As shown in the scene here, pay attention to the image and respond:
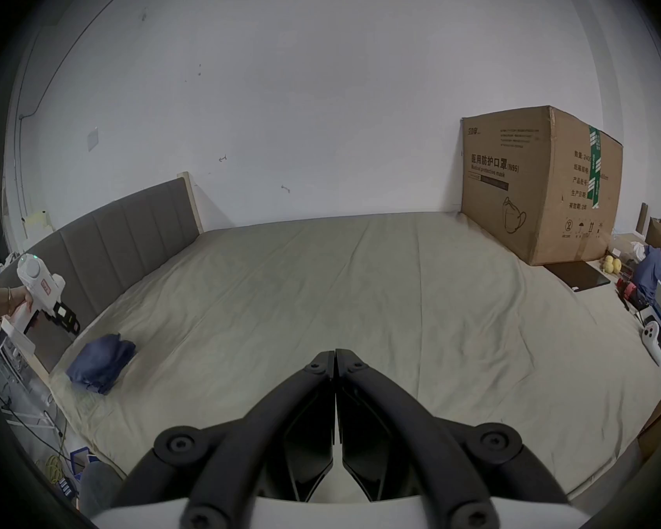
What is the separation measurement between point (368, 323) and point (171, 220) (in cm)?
109.1

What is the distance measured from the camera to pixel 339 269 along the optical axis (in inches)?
24.98

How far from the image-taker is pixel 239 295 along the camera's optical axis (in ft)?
1.867

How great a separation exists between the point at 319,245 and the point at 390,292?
14.67 inches

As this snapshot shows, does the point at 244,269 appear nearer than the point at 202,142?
Yes

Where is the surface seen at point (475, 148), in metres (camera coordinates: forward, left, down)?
(0.772, -0.655, -0.522)

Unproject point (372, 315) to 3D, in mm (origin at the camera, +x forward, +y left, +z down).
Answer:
(451, -87, 108)

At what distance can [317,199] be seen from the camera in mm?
1098

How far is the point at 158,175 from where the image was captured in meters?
1.080

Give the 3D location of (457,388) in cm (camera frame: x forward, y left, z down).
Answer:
(27.3, -19.5, 19.5)

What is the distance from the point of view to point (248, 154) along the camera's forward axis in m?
1.011

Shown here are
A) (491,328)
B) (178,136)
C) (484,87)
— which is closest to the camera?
(491,328)

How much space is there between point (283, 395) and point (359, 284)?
19.56 inches

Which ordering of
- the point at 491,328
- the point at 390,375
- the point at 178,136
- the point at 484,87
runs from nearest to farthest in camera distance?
the point at 390,375 < the point at 491,328 < the point at 484,87 < the point at 178,136

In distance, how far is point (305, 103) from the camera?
2.842 feet

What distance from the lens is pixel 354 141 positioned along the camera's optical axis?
941 millimetres

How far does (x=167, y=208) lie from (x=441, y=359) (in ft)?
4.126

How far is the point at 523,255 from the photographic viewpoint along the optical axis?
1.803ft

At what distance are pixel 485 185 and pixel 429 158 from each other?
31.5 centimetres

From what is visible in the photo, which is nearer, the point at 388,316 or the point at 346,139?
the point at 388,316

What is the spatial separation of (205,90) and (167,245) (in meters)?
0.858

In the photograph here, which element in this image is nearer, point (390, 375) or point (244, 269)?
point (390, 375)

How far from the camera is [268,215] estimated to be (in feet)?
3.819
